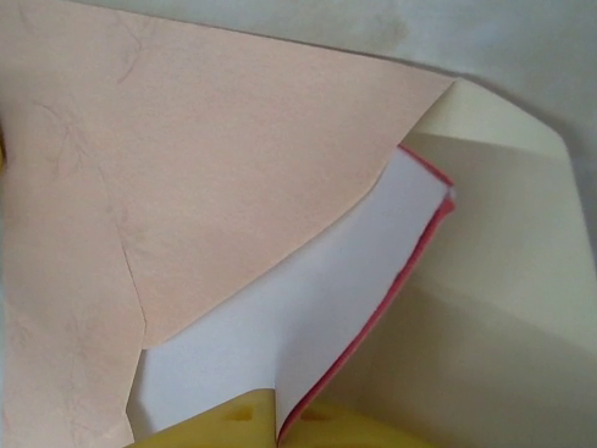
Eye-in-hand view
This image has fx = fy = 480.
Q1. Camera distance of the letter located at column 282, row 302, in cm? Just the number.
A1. 9.8

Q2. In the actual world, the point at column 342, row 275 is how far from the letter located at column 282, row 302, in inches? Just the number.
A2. 0.6

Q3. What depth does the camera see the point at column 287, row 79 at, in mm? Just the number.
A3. 88

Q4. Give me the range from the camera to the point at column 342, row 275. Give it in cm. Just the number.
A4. 8.9

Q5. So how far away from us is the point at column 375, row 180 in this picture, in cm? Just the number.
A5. 8.5

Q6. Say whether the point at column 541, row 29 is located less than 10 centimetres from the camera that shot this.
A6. yes

